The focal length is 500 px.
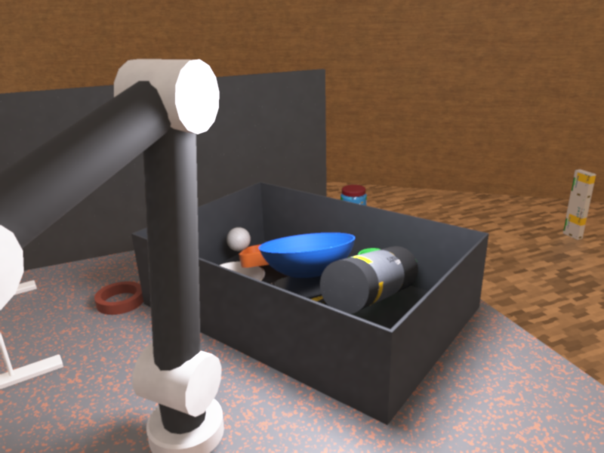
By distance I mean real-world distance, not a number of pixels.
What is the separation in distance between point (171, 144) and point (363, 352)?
402 mm

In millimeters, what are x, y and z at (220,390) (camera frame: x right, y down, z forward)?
(-136, 276, 841)

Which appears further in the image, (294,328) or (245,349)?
(245,349)

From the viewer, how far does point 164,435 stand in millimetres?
710

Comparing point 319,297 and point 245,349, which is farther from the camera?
point 319,297

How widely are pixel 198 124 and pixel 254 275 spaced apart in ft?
2.053

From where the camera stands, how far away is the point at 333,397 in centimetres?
81.5

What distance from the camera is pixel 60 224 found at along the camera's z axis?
1478mm

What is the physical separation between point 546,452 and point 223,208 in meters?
0.831

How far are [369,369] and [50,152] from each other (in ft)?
1.698

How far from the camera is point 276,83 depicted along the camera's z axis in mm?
1573

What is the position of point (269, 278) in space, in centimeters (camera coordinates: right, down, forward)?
(-7.6, 12.4, 118.0)

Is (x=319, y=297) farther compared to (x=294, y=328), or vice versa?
(x=319, y=297)

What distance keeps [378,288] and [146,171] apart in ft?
1.355

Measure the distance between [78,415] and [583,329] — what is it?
7.477 ft

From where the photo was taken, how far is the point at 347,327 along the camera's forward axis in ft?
2.433

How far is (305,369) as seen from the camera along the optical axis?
835mm

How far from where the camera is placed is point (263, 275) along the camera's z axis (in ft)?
3.734

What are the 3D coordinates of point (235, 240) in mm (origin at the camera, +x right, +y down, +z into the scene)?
(-158, 33, 1184)

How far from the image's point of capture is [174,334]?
2.160 feet

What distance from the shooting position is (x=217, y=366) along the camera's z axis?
718 millimetres

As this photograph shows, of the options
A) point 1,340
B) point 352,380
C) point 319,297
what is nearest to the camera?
point 352,380

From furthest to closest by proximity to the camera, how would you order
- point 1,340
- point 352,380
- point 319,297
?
point 319,297, point 1,340, point 352,380
